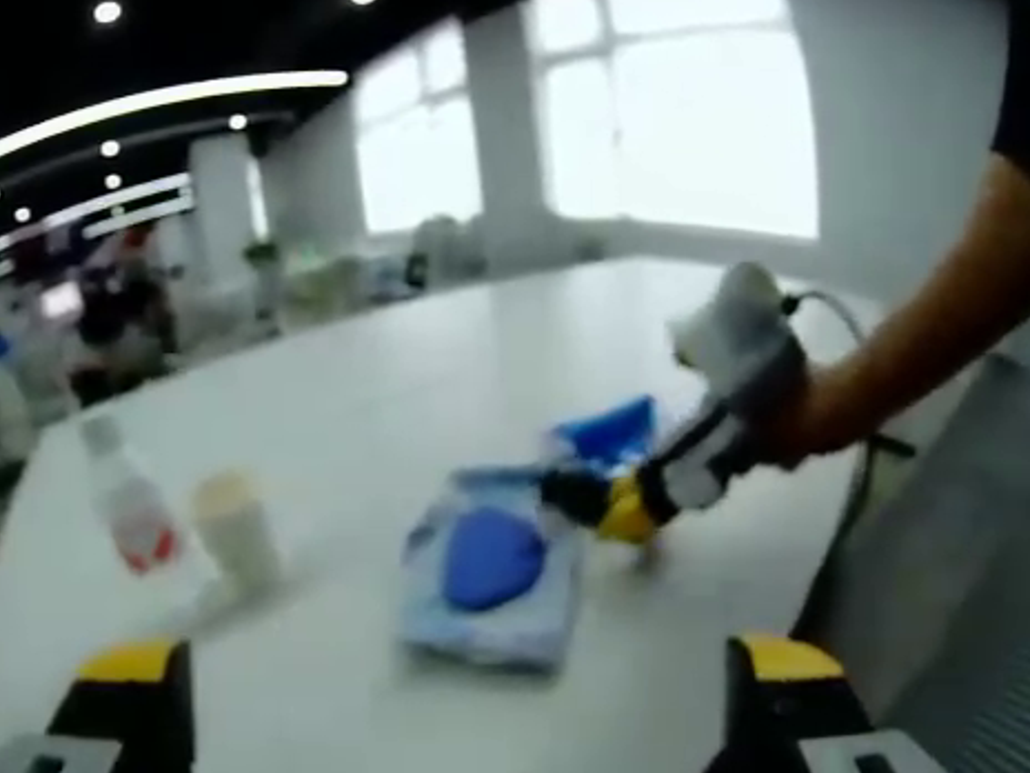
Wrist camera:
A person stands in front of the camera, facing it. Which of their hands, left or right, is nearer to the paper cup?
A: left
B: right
B
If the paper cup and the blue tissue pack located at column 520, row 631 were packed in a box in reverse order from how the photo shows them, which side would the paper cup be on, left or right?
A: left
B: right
B
